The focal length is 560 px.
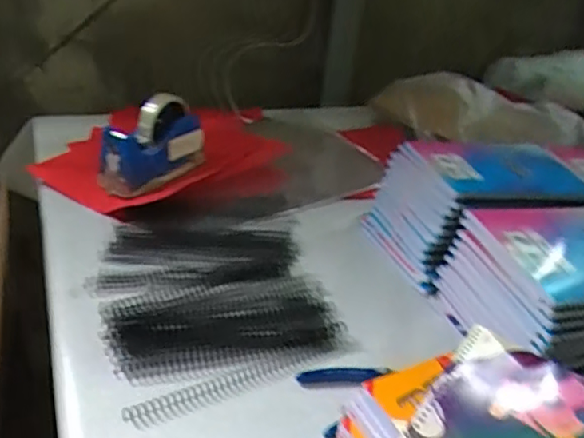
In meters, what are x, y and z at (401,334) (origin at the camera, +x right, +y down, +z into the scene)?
(0.114, 0.120, 0.587)

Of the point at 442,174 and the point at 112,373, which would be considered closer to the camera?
the point at 112,373

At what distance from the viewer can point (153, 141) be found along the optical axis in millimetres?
776

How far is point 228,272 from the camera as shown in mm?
632

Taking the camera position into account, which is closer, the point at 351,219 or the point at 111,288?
the point at 111,288

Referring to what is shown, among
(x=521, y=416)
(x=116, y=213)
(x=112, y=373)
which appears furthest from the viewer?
(x=116, y=213)

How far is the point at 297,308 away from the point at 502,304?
207 mm

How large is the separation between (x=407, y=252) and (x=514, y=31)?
853 mm

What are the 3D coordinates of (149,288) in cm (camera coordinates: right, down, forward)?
(-14.9, 7.3, 59.3)

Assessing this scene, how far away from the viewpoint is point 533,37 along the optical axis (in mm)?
1321

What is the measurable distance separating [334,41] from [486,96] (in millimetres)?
376

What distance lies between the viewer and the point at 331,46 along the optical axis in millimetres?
1188

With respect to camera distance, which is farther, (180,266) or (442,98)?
(442,98)

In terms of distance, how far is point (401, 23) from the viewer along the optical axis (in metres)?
1.153

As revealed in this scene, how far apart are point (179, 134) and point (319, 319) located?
370 millimetres

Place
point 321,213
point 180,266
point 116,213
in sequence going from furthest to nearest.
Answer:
point 321,213 → point 116,213 → point 180,266

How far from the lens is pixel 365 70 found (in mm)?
1212

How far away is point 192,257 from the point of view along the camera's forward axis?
0.647 m

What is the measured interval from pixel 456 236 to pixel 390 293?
98 mm

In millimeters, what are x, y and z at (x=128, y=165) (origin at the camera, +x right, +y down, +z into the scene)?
(-214, -69, 738)

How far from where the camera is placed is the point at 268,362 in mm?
534

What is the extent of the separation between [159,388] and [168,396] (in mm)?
19

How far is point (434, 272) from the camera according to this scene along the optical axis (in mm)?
655
